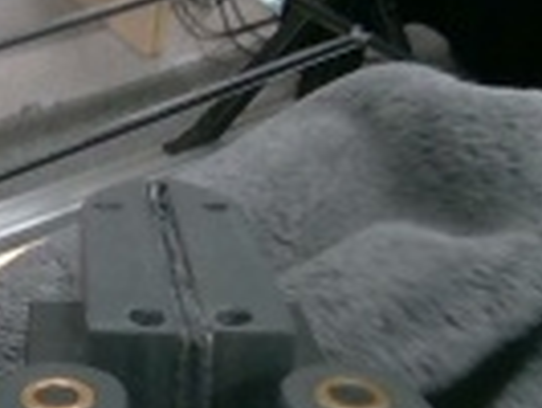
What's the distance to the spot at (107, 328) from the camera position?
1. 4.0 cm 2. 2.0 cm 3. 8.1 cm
3. 8.1 cm

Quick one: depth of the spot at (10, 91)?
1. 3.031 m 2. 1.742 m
2. 1.742 m

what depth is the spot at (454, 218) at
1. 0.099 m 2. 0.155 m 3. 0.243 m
2. 0.155 m

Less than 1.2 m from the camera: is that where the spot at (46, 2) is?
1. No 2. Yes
1. No

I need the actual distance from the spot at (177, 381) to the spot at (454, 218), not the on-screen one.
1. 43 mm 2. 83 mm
2. 83 mm

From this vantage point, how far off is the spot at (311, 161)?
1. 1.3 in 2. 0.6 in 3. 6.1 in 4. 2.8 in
3. 6.1 in

